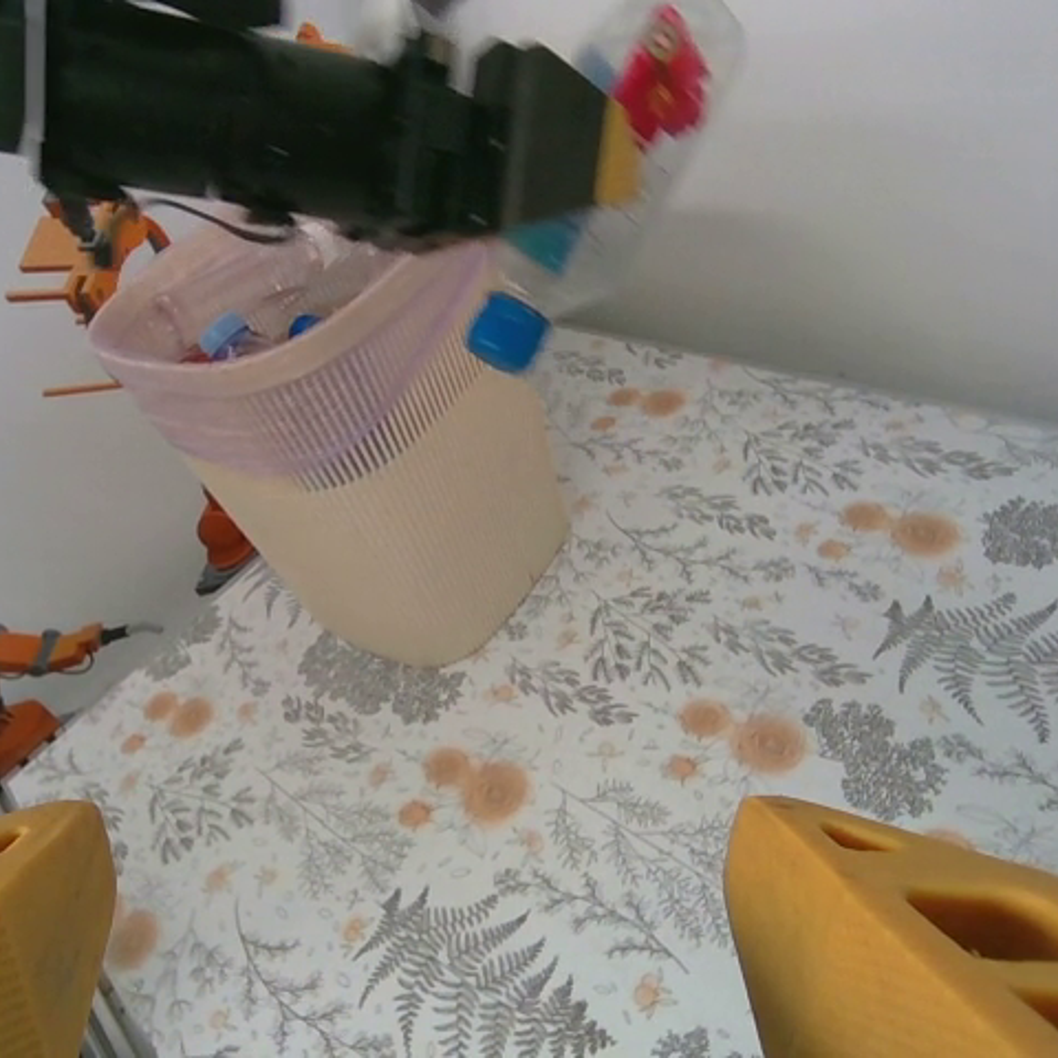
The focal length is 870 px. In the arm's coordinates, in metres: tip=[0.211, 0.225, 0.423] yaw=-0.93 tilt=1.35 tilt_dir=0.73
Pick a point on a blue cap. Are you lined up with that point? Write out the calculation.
Blue cap: pixel (508, 331)
Where the gripper would land if it went straight down: below the image
Offset right in the image: about 0.008 m
Offset up in the image: about 0.251 m
Image right, in the arm's axes = (cos(yaw), sin(yaw)) = (cos(-0.93), sin(-0.93)) = (0.598, -0.802)
Image up, in the arm's axes = (-sin(yaw), cos(yaw)) = (0.802, 0.598)
Move = offset right * image right + offset up * image up = 0.008 * (0.598, -0.802) + 0.251 * (0.802, 0.598) = (0.206, 0.144) m
Goal = tip + move = (0.211, 0.225) + (0.206, 0.144) = (0.417, 0.369) m
Distance to move = sqrt(0.206^2 + 0.144^2) = 0.251 m
Lined up (within 0.02 m)? 0.251 >= 0.02, so no
